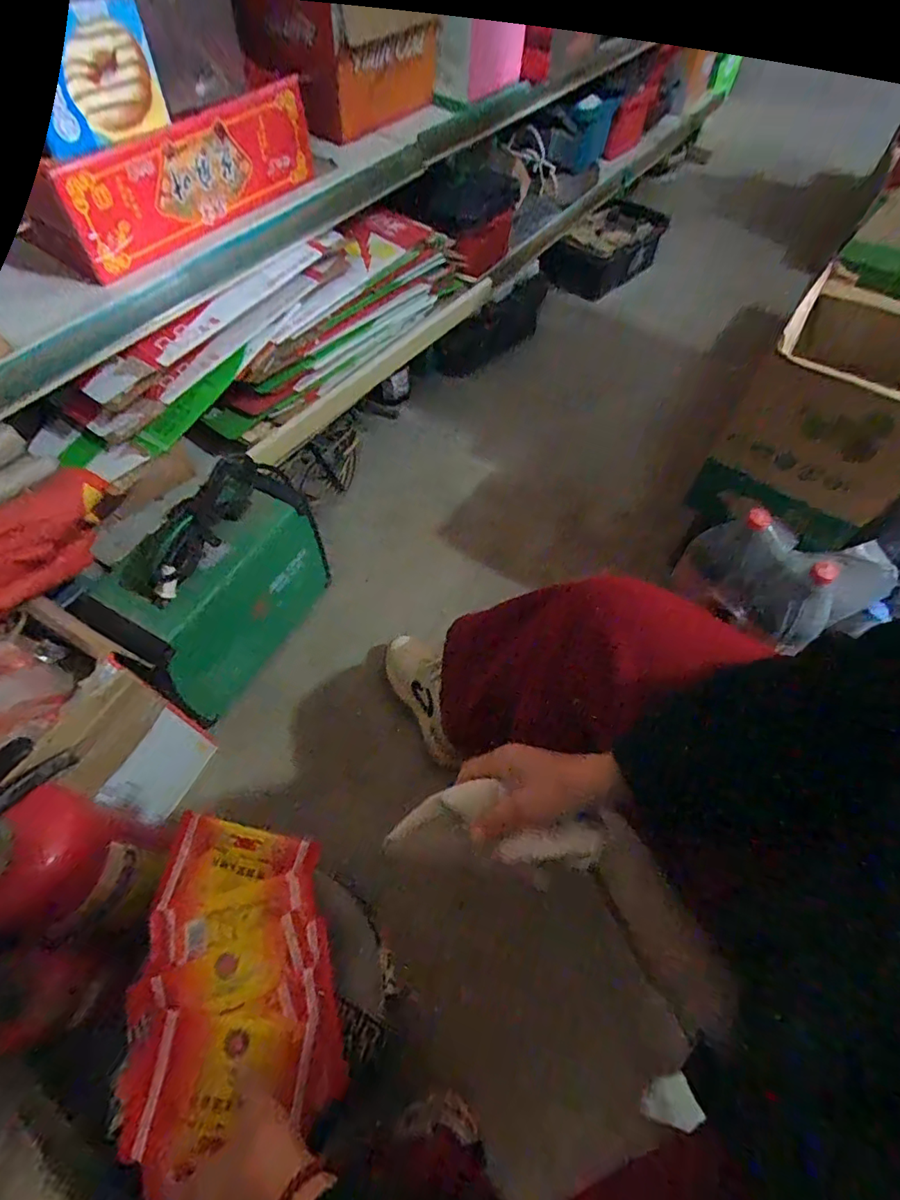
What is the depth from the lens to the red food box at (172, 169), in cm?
73.8
